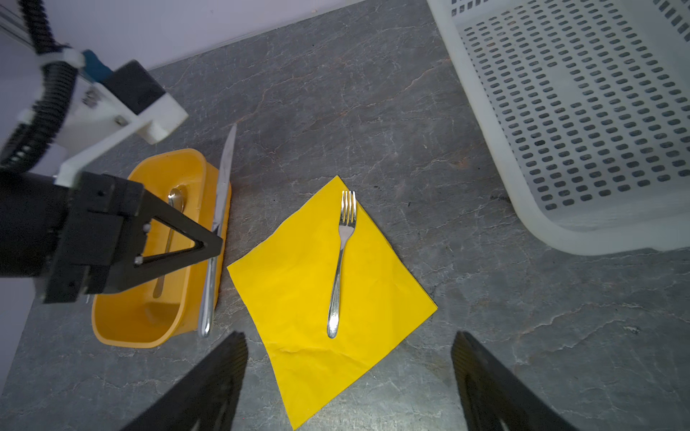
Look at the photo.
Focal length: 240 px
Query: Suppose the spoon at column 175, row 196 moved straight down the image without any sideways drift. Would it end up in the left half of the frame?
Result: yes
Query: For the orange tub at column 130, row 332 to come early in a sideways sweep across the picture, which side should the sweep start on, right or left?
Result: left
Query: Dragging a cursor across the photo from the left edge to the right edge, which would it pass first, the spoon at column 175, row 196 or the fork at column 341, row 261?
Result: the spoon
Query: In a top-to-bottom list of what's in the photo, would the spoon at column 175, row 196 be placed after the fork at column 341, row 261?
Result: no
